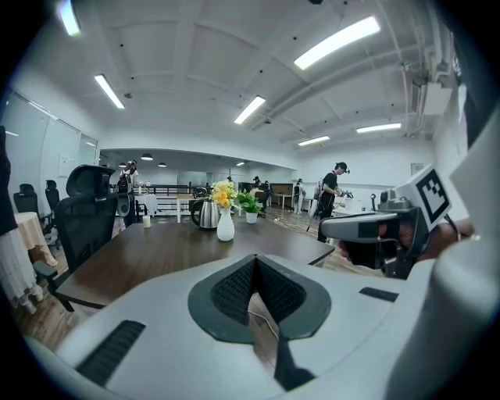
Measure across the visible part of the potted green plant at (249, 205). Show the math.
True span ≈ 26.9 cm
Opposite edges: (243, 192), (256, 220)
Span in pixels = √((256 − 243)² + (220 − 192)²) = 31 px
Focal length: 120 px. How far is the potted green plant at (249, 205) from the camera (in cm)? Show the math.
Depth = focal length × true span ÷ span in pixels = 120 × 26.9 ÷ 31 = 104.1 cm
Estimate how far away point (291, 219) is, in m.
3.963
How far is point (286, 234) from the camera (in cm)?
80.4
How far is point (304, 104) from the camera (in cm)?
256.4
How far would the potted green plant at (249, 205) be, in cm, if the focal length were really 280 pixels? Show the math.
Depth = focal length × true span ÷ span in pixels = 280 × 26.9 ÷ 31 = 243.0 cm
